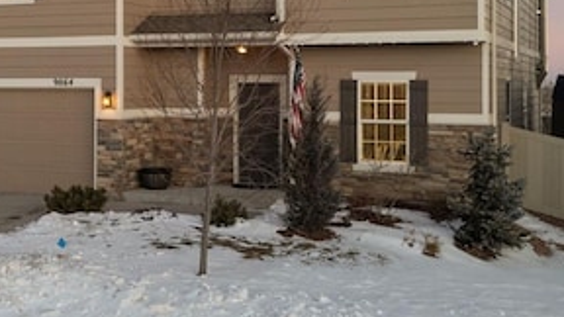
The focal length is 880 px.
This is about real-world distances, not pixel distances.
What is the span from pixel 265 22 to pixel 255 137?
2.31 metres

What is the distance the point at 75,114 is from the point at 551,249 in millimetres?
8362

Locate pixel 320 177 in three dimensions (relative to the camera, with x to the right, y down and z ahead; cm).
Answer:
(52, 26, 1282)

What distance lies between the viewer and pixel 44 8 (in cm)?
1605

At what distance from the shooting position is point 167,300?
882 centimetres

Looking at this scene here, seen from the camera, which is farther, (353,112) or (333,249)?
(353,112)

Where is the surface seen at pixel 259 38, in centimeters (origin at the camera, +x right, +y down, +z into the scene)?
(-37, -200, 1472)

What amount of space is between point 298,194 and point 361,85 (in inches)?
132

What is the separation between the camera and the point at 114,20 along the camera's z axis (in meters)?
15.7

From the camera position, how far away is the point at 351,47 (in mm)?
15419

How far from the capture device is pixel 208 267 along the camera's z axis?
10.4 meters

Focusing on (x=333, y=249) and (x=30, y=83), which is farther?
(x=30, y=83)

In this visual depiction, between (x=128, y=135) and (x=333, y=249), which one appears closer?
(x=333, y=249)

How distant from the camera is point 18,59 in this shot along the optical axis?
53.4 ft

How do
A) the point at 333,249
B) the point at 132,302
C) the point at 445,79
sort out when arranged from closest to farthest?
the point at 132,302 < the point at 333,249 < the point at 445,79

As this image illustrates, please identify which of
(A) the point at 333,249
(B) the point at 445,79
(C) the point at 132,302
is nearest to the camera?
(C) the point at 132,302

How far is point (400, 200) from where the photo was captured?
50.0ft

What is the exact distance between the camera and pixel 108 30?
1570 centimetres

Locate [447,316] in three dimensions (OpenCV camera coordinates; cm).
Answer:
(154, 148, 886)

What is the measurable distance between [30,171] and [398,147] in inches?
269

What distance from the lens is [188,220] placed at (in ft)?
44.5

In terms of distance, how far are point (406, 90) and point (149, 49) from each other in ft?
15.6

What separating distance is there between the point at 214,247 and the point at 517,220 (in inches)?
216
